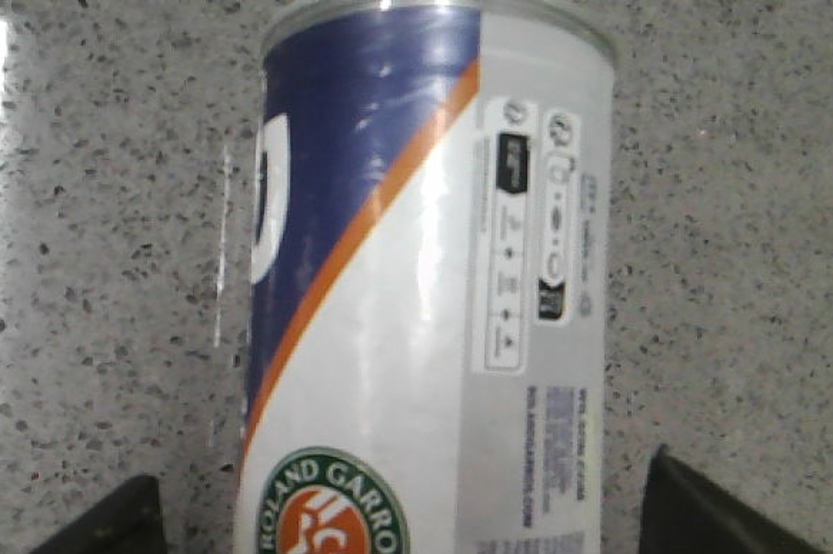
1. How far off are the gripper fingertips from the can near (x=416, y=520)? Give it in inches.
That's about 0.6 inches.
